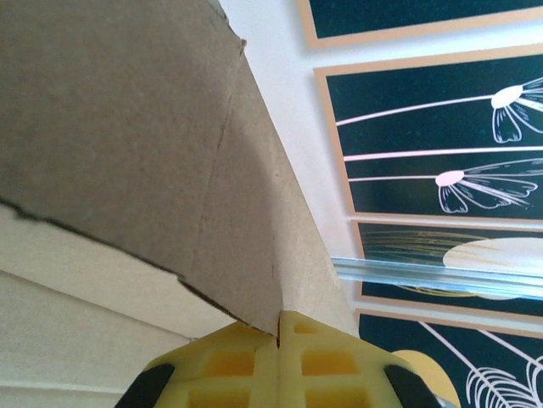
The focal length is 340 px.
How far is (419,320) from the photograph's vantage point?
74.3cm

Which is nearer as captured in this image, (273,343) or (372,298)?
(273,343)

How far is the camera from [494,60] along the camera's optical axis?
28.4 cm

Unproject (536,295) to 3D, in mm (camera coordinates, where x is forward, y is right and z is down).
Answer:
(688, 553, 185)

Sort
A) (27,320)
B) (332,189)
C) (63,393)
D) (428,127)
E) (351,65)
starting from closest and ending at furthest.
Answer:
1. (27,320)
2. (63,393)
3. (351,65)
4. (428,127)
5. (332,189)

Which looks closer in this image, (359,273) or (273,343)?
(273,343)

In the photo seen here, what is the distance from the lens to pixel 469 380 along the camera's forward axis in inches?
26.36

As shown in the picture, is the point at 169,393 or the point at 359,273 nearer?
the point at 169,393

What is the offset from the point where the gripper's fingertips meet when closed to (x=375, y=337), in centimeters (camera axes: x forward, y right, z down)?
(66.0, 23.7, 26.3)

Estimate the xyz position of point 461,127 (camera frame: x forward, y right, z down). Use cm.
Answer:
(36.0, 20.7, -8.5)

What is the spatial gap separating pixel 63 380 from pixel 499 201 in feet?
1.76

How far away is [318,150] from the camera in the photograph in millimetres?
447

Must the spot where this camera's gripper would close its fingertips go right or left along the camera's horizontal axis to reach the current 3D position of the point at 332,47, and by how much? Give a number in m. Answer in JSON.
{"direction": "right", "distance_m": 0.055}

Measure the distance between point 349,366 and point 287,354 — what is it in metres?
0.01

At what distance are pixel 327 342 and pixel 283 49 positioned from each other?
29.8 centimetres

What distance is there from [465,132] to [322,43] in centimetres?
19.0

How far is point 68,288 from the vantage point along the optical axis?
0.609 feet

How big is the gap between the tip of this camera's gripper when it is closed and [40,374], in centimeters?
17.1

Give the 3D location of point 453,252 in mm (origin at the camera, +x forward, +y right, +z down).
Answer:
(662, 365, 91)

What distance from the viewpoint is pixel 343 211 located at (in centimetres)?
59.4

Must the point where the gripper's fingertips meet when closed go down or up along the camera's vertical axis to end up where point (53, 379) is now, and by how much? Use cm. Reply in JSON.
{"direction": "down", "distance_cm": 6.7}

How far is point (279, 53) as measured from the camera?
1.047 feet

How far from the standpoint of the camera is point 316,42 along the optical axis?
0.988ft

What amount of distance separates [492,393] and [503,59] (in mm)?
657

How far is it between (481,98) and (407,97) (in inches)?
2.64

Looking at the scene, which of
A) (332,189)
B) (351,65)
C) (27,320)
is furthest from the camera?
(332,189)

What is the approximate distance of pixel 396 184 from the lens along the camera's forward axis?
0.48 meters
